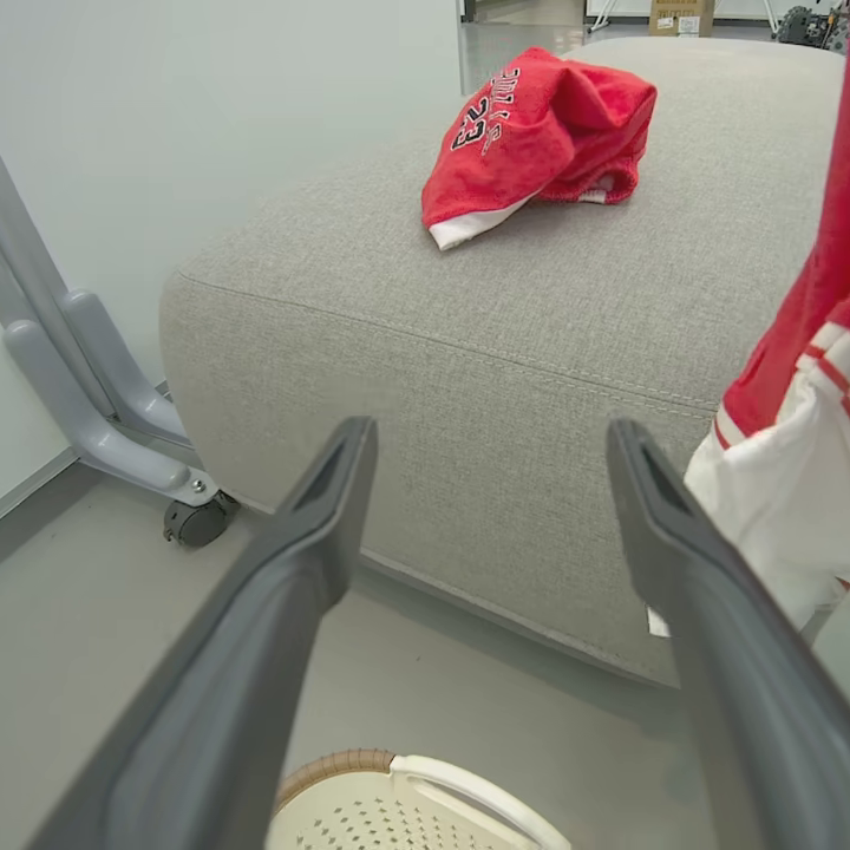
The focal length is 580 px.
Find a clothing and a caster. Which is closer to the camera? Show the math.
Clothing: pixel (546, 139), depth: about 34.6 cm
Caster: pixel (194, 521), depth: about 62.3 cm
Compare the depths: 34.6 < 62.3
Closer to the camera: clothing
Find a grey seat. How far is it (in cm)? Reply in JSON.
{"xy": [582, 320], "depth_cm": 33.8}
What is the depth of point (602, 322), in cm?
33.4
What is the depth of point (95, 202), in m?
0.624
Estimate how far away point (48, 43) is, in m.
0.544
